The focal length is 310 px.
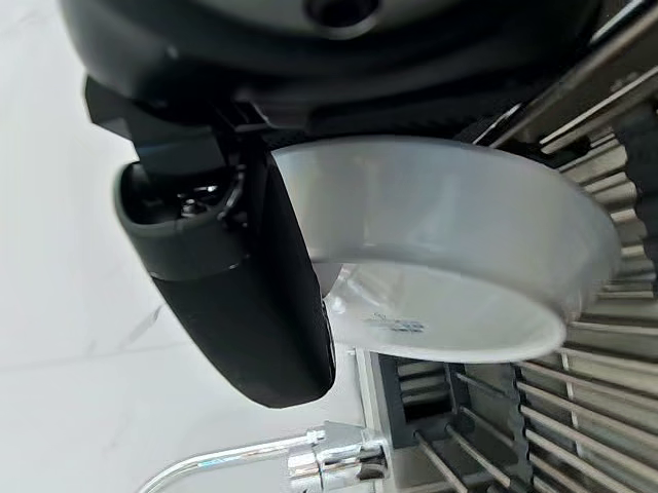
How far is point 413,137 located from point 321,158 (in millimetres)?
26

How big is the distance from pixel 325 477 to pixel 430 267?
315mm

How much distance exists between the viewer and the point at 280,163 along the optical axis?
0.091m

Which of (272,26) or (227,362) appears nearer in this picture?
(272,26)

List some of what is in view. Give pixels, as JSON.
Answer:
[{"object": "bowl", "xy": [441, 237]}]

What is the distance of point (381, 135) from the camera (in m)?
0.080

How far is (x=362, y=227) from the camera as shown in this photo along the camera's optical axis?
9.0cm

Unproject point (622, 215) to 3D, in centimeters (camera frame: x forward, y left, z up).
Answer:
(12.1, -11.7, 1.7)

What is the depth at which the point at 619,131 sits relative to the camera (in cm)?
10.7

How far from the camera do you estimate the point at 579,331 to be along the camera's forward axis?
159 millimetres

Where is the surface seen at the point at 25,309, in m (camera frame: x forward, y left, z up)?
(0.431, 0.425, -0.072)

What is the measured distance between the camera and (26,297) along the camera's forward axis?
0.432 meters

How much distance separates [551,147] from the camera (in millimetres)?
113

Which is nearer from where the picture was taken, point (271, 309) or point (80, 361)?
point (271, 309)

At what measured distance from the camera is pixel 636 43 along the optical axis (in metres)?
0.077

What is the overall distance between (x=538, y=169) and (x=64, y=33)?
68.4cm

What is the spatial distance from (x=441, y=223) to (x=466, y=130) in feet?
0.116

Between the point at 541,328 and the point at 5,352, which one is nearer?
the point at 541,328
